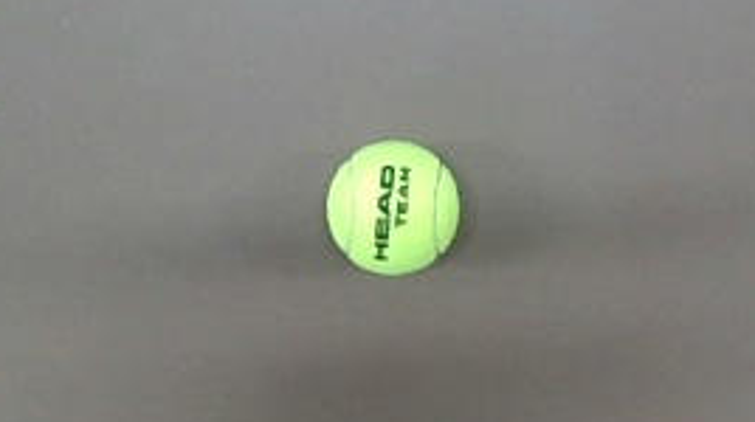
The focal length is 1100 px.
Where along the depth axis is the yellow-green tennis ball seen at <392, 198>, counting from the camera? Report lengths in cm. 51.9 cm, roughly.
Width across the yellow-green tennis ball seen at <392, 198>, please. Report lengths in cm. Somewhere near 6.3 cm.
